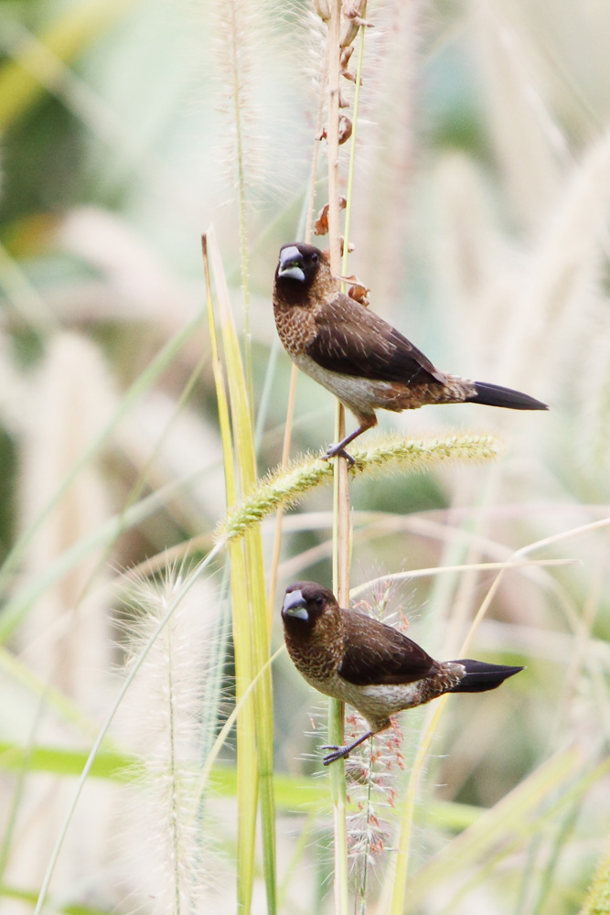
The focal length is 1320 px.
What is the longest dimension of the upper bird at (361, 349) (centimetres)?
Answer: At full length, the upper bird at (361, 349) measures close to 10.2 centimetres.
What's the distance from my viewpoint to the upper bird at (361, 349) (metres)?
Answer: The upper bird at (361, 349) appears at a camera distance of 0.446 metres.
